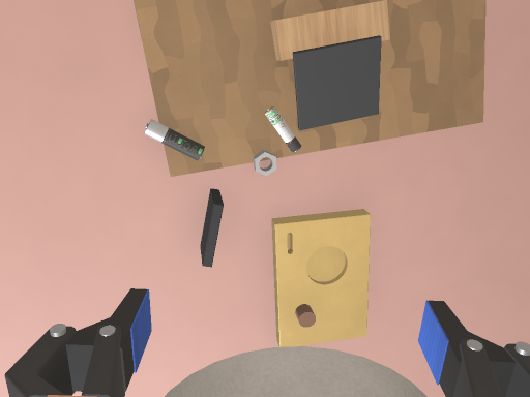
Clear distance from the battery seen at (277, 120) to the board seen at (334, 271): 6 centimetres
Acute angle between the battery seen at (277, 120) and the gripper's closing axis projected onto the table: 52 deg
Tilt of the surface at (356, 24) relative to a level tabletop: 0 deg
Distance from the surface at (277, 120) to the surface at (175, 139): 9 centimetres
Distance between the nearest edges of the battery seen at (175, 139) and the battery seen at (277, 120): 6 centimetres
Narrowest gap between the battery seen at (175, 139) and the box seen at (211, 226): 3 centimetres
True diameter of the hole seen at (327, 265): 4 centimetres
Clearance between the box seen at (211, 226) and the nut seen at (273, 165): 4 centimetres
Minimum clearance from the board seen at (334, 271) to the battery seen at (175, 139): 9 centimetres
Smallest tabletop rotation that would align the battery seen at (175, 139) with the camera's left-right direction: 30 deg
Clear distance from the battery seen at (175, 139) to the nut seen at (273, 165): 4 centimetres
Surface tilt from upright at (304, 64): 72 deg
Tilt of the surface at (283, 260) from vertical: 90 deg
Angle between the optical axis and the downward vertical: 20 deg
